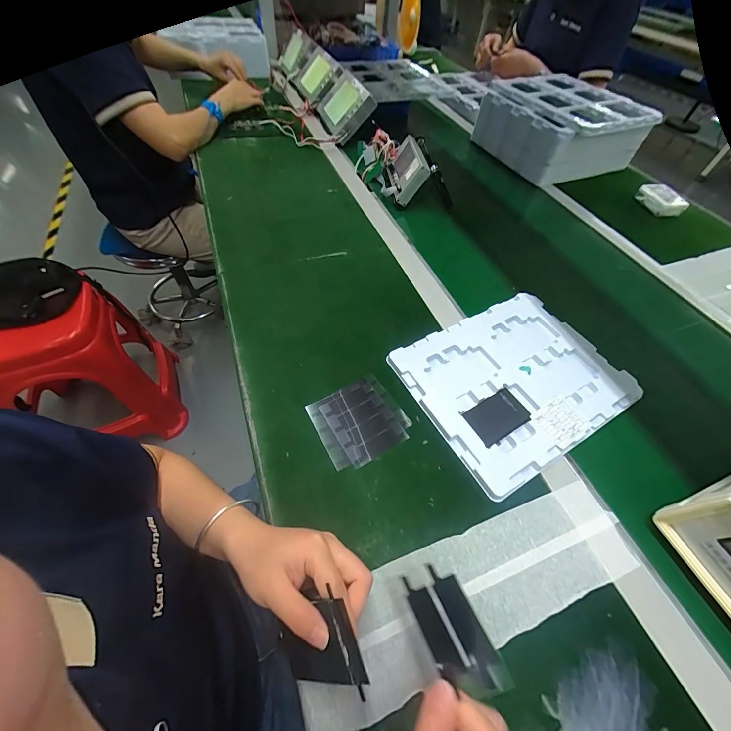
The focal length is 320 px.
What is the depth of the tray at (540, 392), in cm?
43.8
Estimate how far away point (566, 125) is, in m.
0.781
